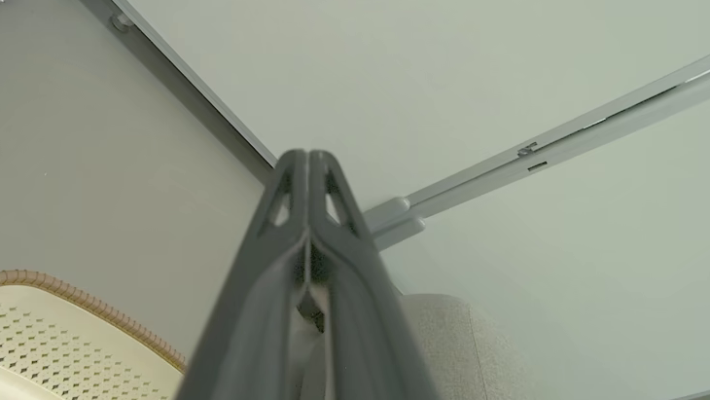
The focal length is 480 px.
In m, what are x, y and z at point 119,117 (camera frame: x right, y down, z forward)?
(-0.365, -0.126, 0.692)

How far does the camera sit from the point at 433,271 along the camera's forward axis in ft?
3.65

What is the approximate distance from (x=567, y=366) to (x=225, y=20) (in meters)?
1.21

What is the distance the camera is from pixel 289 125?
2.799 feet

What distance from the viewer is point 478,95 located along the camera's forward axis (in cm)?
81.4

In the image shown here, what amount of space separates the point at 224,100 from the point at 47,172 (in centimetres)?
33.5

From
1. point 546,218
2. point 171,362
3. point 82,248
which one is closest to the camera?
point 171,362

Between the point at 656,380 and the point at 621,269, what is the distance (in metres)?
0.49

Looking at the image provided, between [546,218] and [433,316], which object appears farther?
[546,218]

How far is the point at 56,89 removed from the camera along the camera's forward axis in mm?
609

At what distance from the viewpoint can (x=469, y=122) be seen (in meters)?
0.85

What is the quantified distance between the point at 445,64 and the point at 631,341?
0.91m

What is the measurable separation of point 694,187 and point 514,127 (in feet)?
1.22

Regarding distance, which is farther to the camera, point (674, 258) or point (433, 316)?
point (674, 258)

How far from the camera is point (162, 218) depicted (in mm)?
699

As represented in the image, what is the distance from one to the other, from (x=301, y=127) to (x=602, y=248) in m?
0.67

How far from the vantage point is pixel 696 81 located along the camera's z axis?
0.80 metres

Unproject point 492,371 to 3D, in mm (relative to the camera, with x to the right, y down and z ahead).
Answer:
(171, 214, 653)

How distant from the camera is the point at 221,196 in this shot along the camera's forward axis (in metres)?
0.84

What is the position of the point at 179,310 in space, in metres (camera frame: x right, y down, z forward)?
(-0.246, 0.157, 0.666)

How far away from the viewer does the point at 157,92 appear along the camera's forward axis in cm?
78.7

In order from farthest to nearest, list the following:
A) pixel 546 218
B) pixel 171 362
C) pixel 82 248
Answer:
pixel 546 218 → pixel 82 248 → pixel 171 362

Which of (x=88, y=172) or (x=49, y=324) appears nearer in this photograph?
(x=49, y=324)
